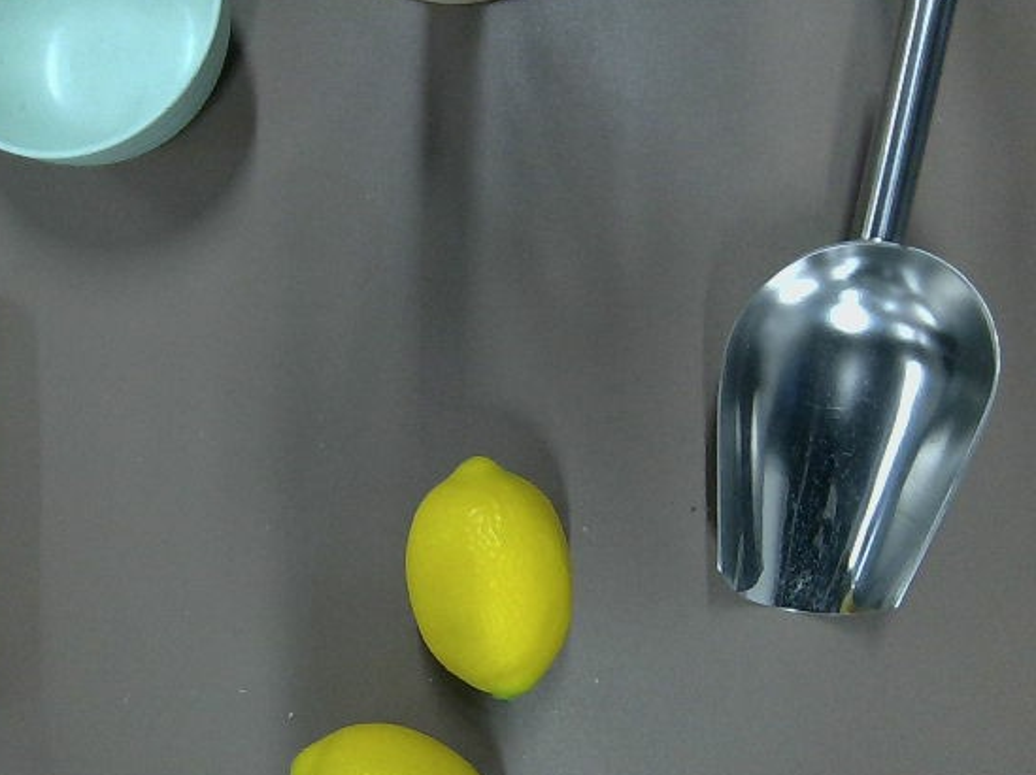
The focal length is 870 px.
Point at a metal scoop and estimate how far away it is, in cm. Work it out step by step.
Pixel: (861, 359)
Edges: (792, 266), (997, 361)
Apparent span = sqrt((997 - 792)^2 + (361 - 266)^2) = 226 px
True span ≈ 8.1 cm
Distance from the camera = focal length * true span / apparent span = 870 * 8.1 / 226 = 31.2 cm
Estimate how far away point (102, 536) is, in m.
0.401
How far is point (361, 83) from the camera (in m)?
0.395
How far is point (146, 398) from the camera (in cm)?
40.1
